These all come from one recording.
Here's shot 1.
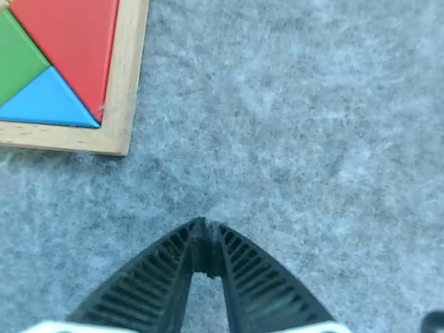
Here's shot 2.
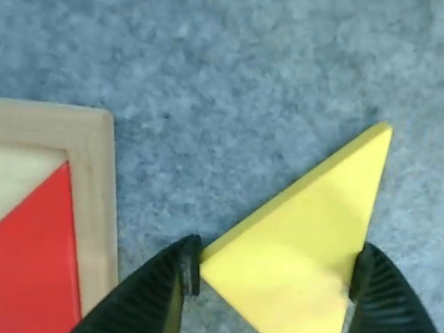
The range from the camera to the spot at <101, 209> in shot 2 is 10.7 cm.
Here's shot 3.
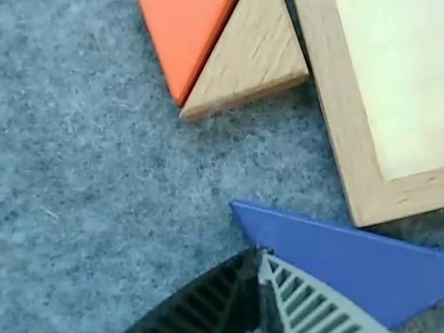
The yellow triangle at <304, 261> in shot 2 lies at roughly 10.8 cm from the camera.
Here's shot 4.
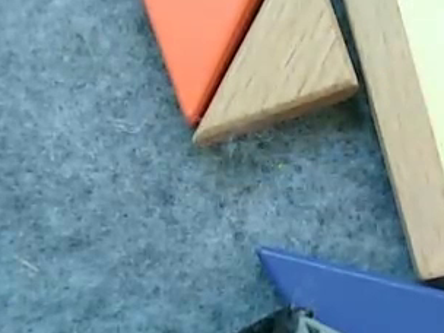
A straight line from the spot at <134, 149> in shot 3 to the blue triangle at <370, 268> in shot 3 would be 6.8 cm long.
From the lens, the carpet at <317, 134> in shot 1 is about 13.5 cm away.
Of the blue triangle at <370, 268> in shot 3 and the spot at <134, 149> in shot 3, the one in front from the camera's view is the blue triangle at <370, 268> in shot 3.
